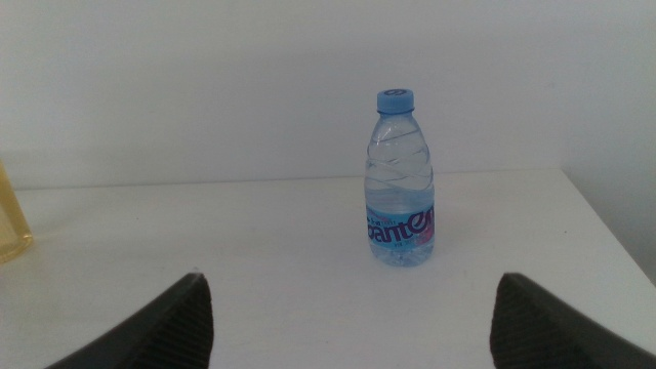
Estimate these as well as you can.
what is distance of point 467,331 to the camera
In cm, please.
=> 35.7
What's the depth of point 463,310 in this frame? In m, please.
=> 0.380
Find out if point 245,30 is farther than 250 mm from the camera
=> Yes.
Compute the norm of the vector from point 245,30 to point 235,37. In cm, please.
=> 1.7
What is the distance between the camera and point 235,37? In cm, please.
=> 59.2
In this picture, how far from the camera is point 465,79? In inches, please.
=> 22.6
